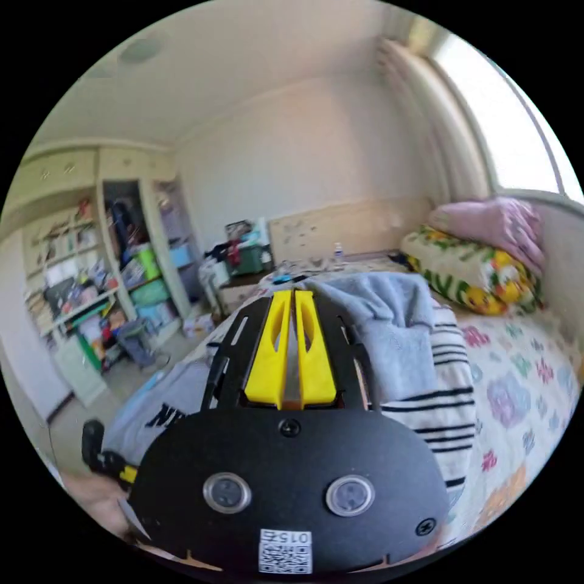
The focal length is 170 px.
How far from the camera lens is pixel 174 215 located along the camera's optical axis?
9.442 ft

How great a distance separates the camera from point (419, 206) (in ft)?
6.14

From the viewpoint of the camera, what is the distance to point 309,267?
2094 millimetres

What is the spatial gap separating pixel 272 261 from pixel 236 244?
62.5 centimetres

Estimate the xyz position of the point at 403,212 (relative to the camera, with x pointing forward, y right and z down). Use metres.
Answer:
(1.979, 1.537, -1.189)

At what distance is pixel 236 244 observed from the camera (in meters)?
2.42

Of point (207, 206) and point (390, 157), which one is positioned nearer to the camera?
point (390, 157)

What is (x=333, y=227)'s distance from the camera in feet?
7.64

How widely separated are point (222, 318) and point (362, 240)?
2517 mm

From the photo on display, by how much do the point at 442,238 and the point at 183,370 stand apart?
2.09 meters

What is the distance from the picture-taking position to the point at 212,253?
2.51 m

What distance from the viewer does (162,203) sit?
8.157 ft

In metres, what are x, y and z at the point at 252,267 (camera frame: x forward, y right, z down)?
(2.522, -0.649, -0.429)

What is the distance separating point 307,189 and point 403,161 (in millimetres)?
1494

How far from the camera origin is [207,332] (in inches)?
98.34

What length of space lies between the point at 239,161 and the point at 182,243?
2021 mm

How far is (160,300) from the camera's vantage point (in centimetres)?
248.2

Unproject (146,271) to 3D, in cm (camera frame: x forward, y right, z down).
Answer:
(224.5, -250.9, -41.9)

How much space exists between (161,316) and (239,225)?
2136 millimetres
